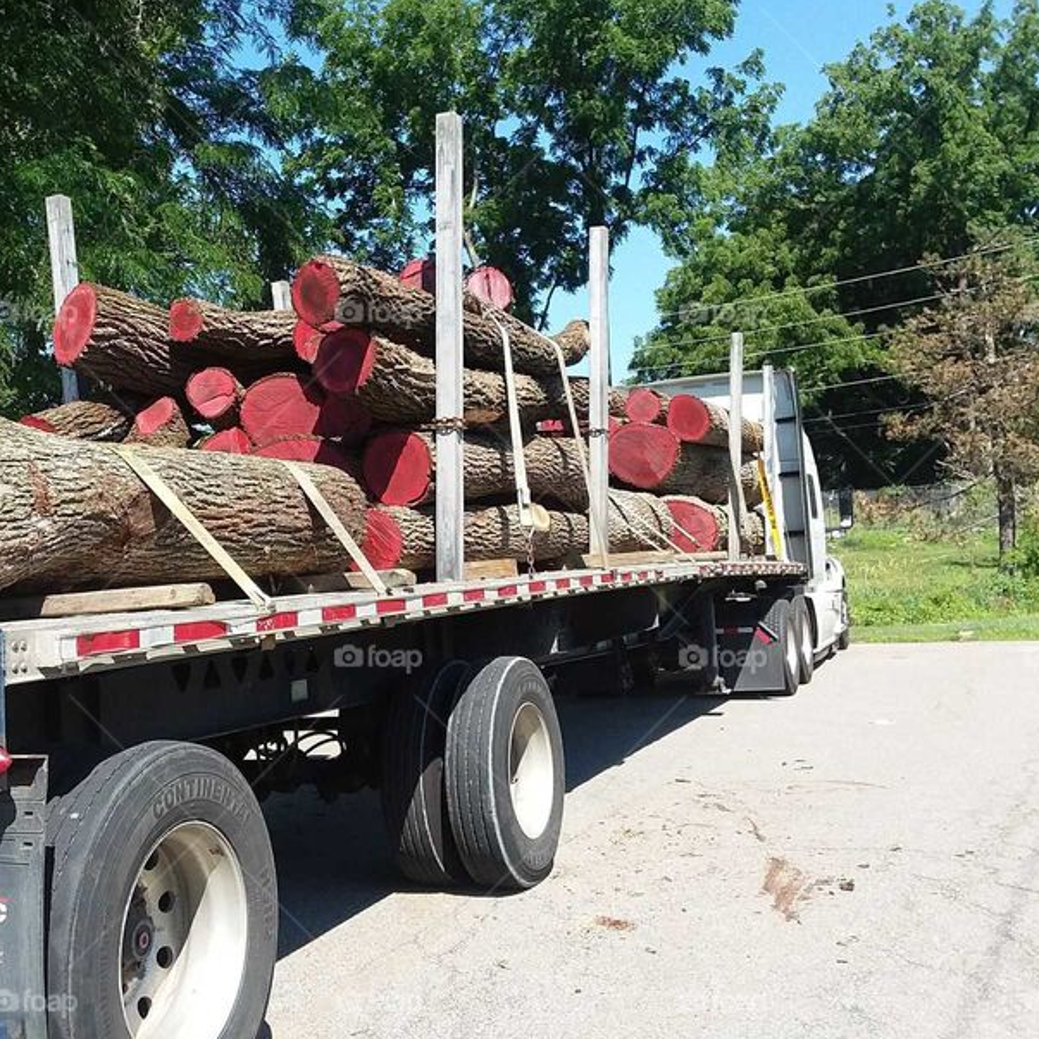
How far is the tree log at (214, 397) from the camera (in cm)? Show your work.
Endpoints: (217, 366), (217, 427)
Physical size ≈ 30.4 cm
Size in the image = 427 - 366 = 61 px
Focal length ≈ 1360 px
Depth = focal length · physical size / size in the image = 1360 · 30.4 / 61 = 677.8 cm
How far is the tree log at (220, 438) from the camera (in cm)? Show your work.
Endpoints: (197, 443), (251, 446)
Physical size ≈ 26.5 cm
Size in the image = √((251 - 197)² + (446 - 443)²) = 54 px
Depth = focal length · physical size / size in the image = 1360 · 26.5 / 54 = 667.4 cm
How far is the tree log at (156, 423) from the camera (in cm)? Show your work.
Endpoints: (123, 440), (190, 440)
Physical size ≈ 33.4 cm
Size in the image = 190 - 123 = 67 px
Depth = focal length · physical size / size in the image = 1360 · 33.4 / 67 = 678.0 cm
